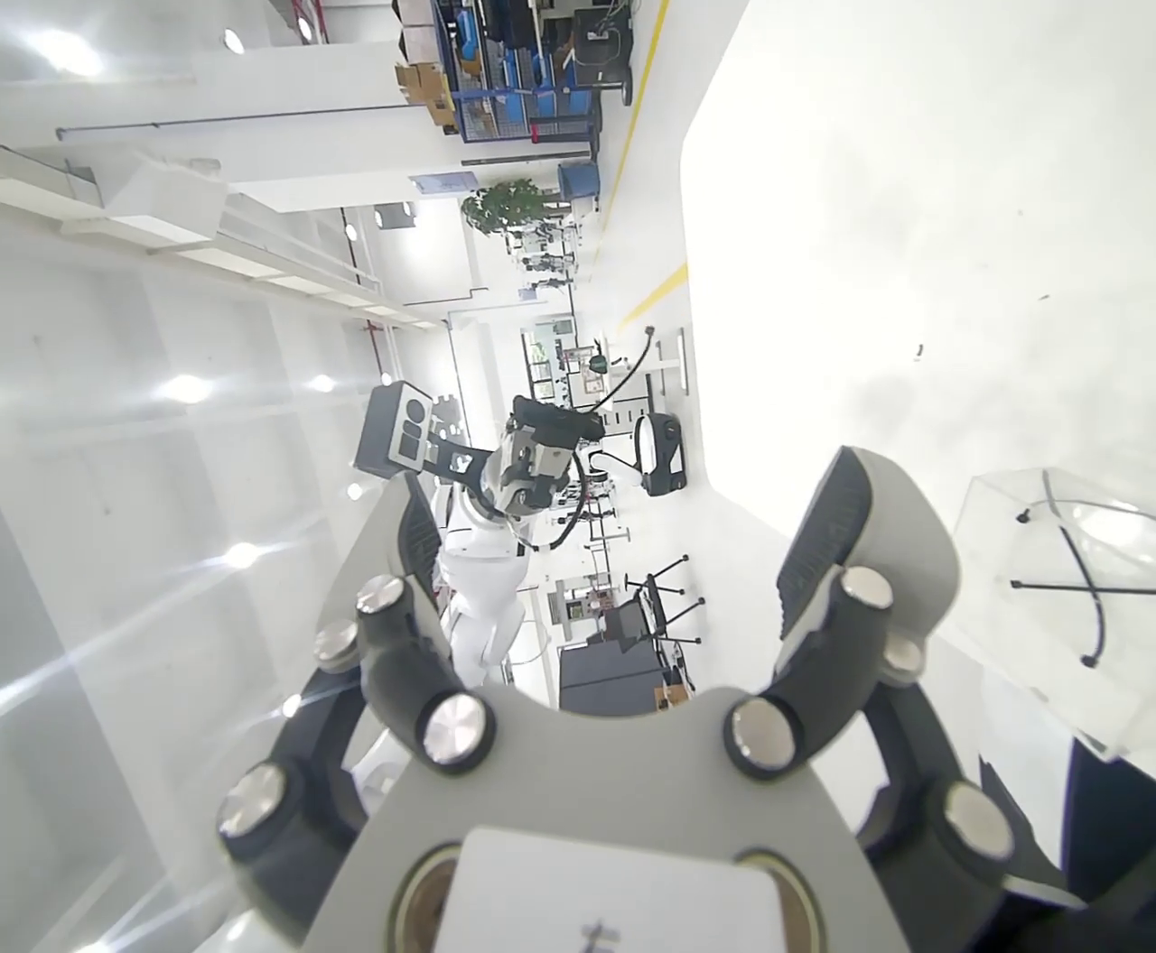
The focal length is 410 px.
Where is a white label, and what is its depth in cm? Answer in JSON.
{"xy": [524, 892], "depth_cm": 4.3}
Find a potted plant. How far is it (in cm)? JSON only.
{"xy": [503, 207], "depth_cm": 489.4}
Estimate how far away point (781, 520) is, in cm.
51.9
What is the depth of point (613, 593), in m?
5.536
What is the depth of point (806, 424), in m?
0.430
